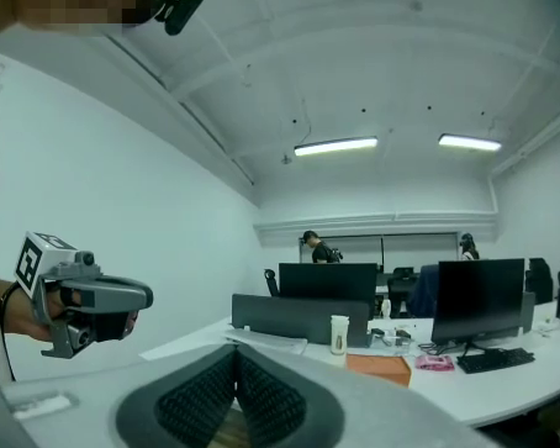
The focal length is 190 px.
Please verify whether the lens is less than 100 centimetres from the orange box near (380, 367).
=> yes
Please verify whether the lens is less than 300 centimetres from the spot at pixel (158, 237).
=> yes
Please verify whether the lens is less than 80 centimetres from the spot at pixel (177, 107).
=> no
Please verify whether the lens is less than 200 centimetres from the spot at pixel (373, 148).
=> no
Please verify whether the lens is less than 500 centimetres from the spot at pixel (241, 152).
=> yes
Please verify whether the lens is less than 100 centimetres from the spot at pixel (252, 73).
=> no
